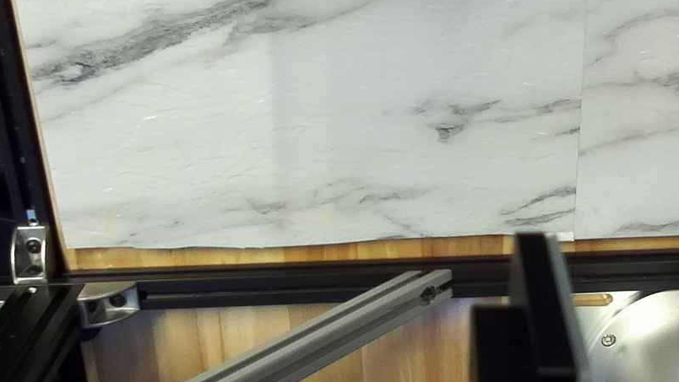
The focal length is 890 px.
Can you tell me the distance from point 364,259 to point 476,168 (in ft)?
0.29

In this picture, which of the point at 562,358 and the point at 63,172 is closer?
the point at 562,358

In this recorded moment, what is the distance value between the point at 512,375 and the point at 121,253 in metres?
0.46

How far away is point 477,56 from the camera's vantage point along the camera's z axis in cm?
50.1

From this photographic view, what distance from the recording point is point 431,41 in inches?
19.63

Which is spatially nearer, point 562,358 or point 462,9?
point 562,358

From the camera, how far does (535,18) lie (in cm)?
49.2

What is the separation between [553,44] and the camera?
0.50 m

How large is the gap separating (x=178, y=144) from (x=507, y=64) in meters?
0.19

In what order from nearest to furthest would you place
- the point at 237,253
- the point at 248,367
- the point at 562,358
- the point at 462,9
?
the point at 562,358, the point at 248,367, the point at 462,9, the point at 237,253

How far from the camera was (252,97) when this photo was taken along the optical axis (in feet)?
1.68

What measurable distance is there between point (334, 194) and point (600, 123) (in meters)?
0.16

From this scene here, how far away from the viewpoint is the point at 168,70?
50.9 cm

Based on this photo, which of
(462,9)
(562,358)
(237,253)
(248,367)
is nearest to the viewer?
(562,358)

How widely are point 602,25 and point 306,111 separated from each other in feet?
0.57

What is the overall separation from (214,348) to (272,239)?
88 millimetres

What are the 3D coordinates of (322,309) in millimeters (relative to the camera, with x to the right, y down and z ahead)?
(-10, 74, 557)

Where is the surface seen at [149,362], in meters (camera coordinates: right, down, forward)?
(-0.121, 0.111, 0.584)

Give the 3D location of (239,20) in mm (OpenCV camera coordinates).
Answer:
(-53, -91, 498)

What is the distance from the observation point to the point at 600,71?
1.645ft

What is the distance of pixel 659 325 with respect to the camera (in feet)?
1.71

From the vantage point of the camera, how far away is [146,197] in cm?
53.7
